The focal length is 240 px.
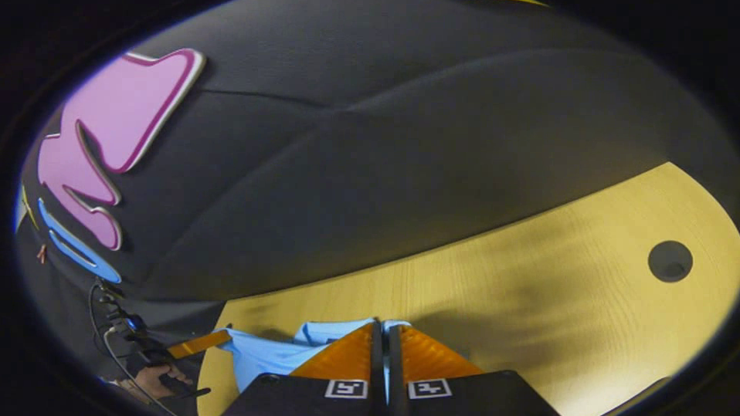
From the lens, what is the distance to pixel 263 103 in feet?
0.40

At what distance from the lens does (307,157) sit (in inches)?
6.37

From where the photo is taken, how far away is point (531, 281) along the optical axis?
0.589ft

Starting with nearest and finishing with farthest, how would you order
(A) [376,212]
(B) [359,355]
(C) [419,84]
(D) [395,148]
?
(B) [359,355], (C) [419,84], (D) [395,148], (A) [376,212]

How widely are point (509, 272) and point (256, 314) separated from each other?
48.7 centimetres

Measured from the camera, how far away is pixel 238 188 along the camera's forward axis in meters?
0.17

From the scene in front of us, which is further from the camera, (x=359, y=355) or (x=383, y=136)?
(x=383, y=136)

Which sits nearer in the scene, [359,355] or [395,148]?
[359,355]

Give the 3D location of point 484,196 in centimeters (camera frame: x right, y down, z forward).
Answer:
(11.1, -1.6, 21.0)

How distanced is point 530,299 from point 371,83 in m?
0.24

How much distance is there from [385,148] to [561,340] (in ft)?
0.77

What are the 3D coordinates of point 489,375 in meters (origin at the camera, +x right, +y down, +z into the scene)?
(0.044, 0.068, 0.054)

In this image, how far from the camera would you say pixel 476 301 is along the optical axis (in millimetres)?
204

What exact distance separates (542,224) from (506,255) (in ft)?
0.22

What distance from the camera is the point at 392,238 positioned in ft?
0.85

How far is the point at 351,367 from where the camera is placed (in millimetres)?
77

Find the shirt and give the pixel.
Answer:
(258, 356)

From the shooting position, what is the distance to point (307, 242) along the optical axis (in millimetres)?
249
